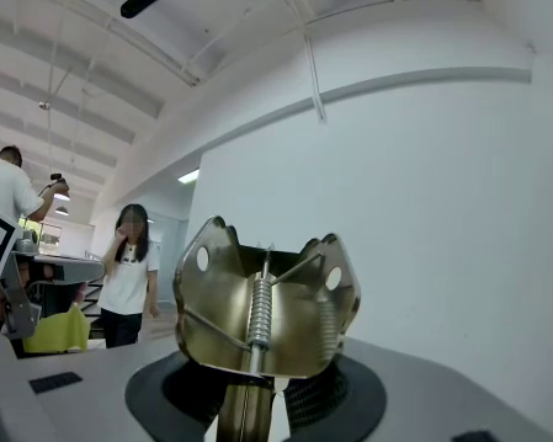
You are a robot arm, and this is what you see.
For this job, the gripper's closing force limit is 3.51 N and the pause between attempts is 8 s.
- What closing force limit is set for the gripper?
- 3.51 N
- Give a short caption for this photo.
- Metal spring clamp in a bright white room
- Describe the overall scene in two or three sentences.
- A shiny metal piece with a coiled spring stands up in the foreground, with a black rounded shape behind its base and a grey surface below. Behind it is a large plain white wall under a white ceiling with exposed beams. On the left, two people in white tops stand near some equipment and a yellow-green object.
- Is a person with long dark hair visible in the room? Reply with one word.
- Yes
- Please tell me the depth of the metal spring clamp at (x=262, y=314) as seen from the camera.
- 97 mm or so.
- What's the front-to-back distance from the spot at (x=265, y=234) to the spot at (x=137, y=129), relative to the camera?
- My estimate is 2308 mm.
